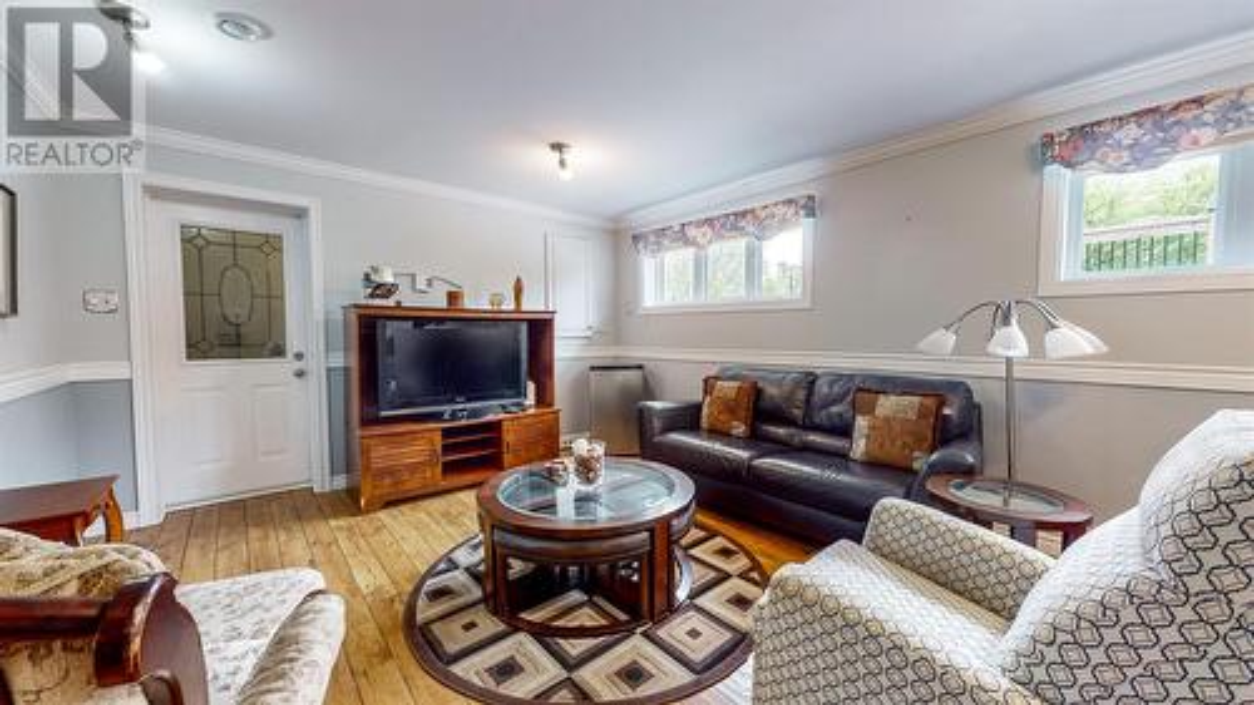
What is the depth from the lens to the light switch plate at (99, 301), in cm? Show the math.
Edges: (82, 301), (120, 301)
True size across the view: about 20.8 cm
Size in the image = 120 - 82 = 38 px
Focal length: about 490 px
Depth = focal length * true size / size in the image = 490 * 20.8 / 38 = 268.2 cm
